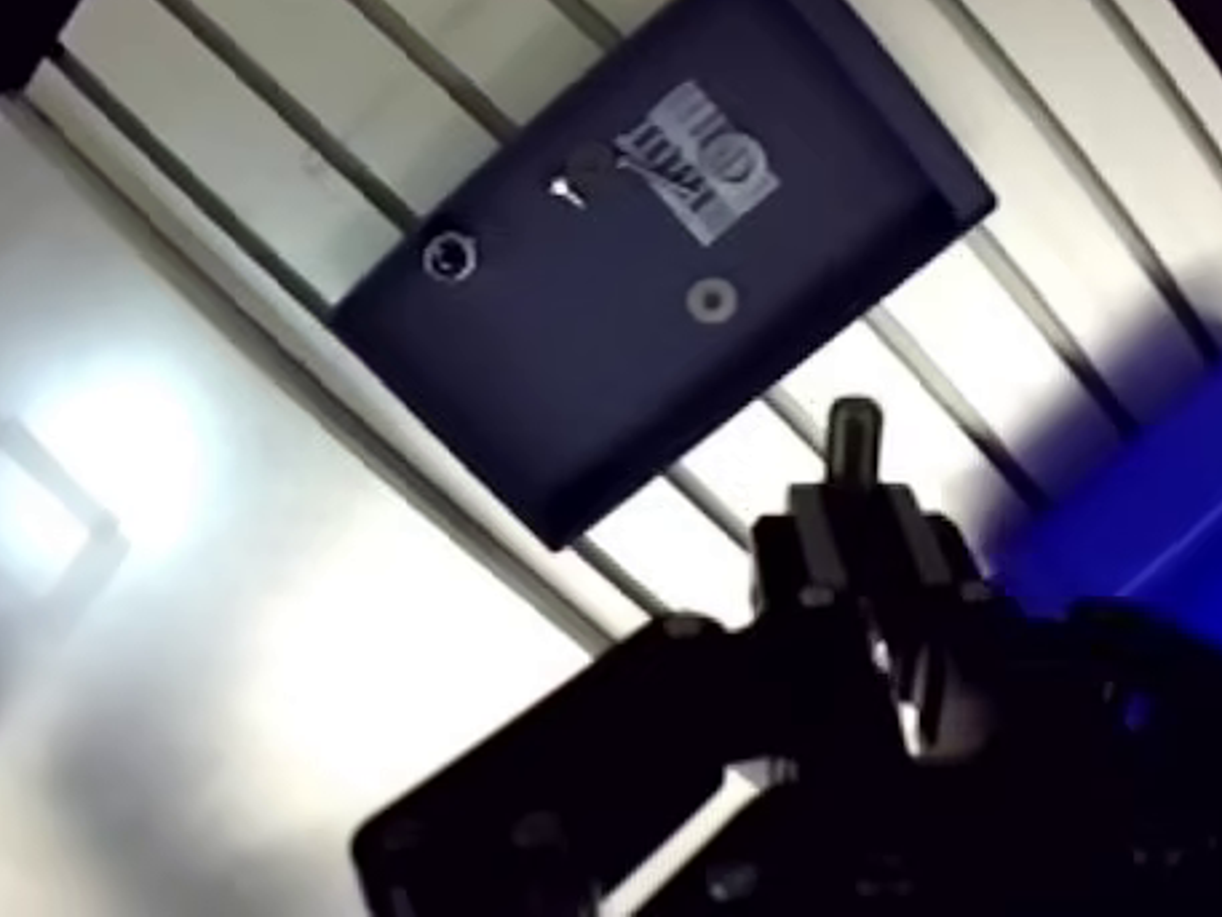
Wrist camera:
Not the length, the width: how wide is the white label at column 691, row 153, in inches?
Answer: ~1.4 inches.
Could you tell me how long the white label at column 691, row 153 is in the real world, in inches?
Answer: ~2.0 inches.
